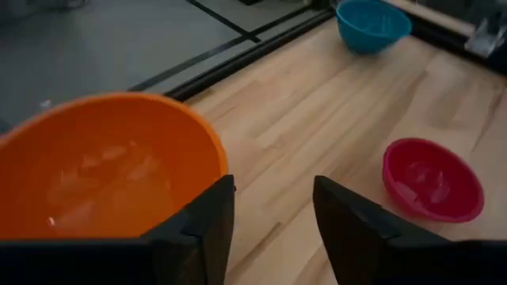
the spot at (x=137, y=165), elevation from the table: 2.1 cm
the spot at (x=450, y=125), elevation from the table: 0.0 cm
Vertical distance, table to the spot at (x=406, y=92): 0.0 cm
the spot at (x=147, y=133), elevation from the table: 5.3 cm
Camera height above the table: 30.0 cm
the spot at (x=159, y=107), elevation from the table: 8.5 cm
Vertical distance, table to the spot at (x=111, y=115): 7.3 cm
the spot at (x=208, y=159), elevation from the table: 7.3 cm
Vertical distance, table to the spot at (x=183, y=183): 2.6 cm
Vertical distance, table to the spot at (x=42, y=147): 6.9 cm
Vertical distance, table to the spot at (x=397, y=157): 3.7 cm
